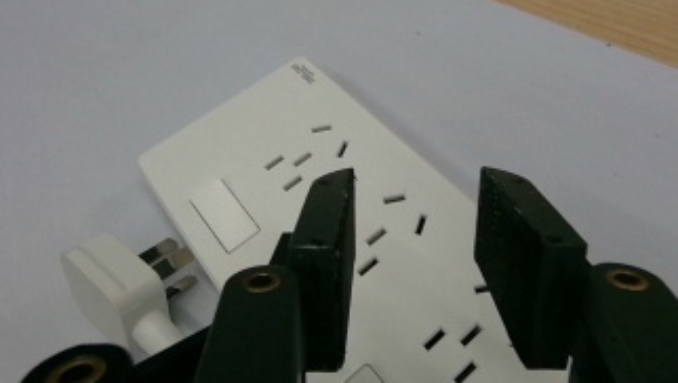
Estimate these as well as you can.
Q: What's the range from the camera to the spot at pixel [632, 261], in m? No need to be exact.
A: about 0.16 metres
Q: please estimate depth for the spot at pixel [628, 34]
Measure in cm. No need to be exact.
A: about 25 centimetres
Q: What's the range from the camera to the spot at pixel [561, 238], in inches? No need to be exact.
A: about 3 inches
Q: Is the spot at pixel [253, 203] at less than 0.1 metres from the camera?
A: nope
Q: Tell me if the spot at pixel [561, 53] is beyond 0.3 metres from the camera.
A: nope
